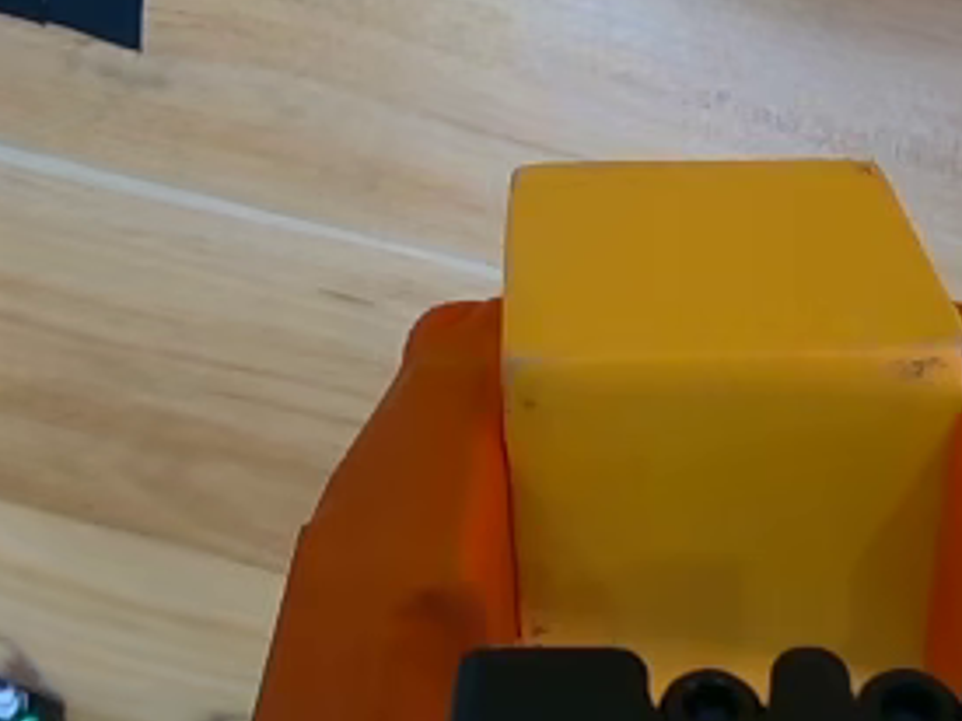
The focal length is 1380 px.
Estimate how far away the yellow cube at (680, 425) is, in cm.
12.0
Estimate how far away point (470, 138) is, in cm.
26.4
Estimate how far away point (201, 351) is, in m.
0.295
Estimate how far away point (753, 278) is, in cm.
12.8
